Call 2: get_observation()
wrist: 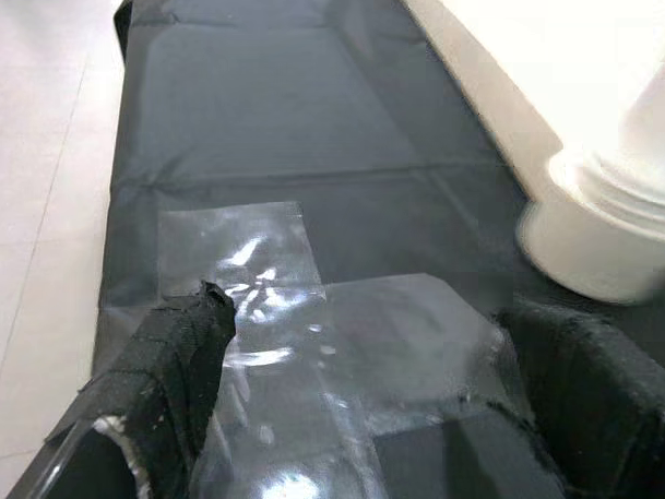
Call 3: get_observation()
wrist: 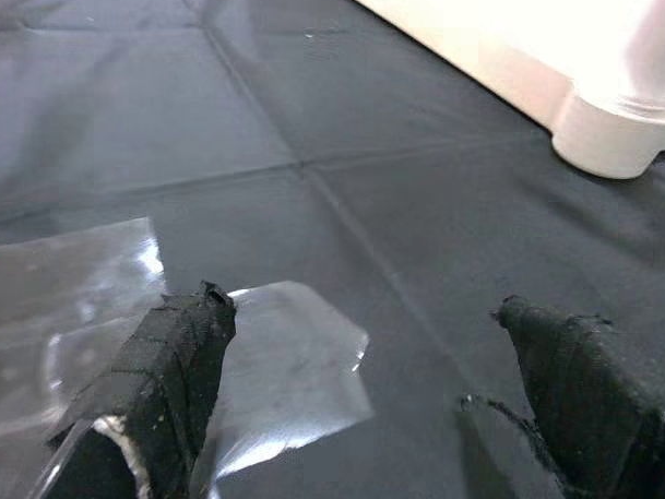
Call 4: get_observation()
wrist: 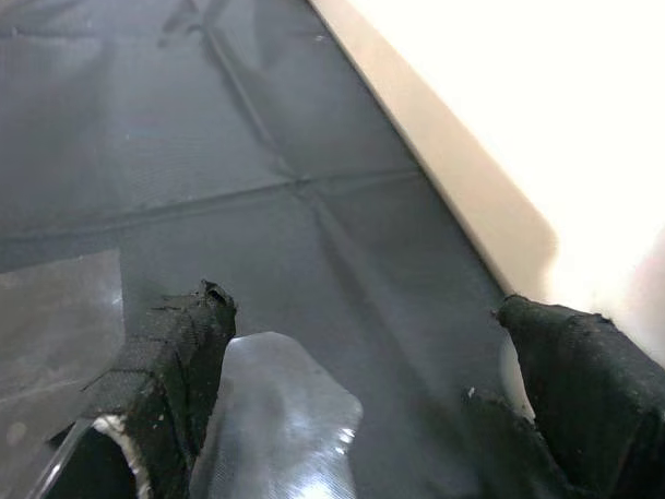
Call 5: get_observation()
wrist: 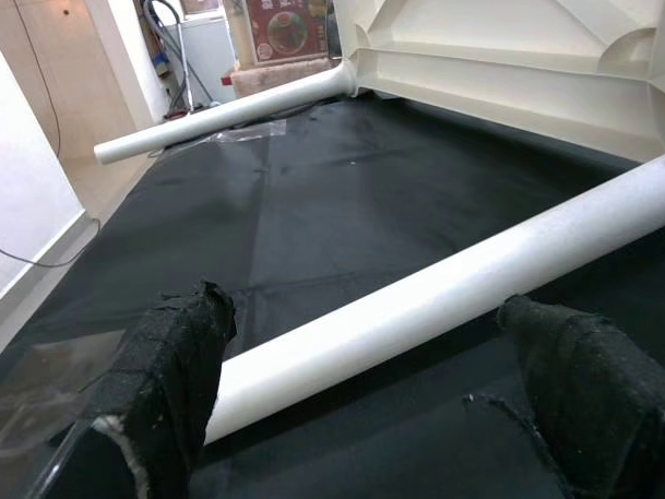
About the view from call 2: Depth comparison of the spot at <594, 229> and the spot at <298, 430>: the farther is the spot at <594, 229>.
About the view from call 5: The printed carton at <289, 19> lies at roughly 108.5 cm from the camera.
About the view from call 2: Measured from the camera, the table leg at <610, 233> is 17.3 cm away.
